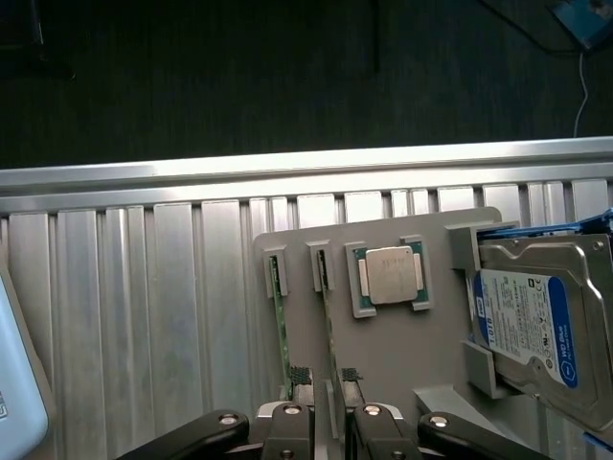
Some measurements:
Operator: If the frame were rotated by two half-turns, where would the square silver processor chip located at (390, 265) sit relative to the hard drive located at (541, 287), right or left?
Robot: left
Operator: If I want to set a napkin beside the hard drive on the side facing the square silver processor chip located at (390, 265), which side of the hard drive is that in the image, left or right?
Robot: left
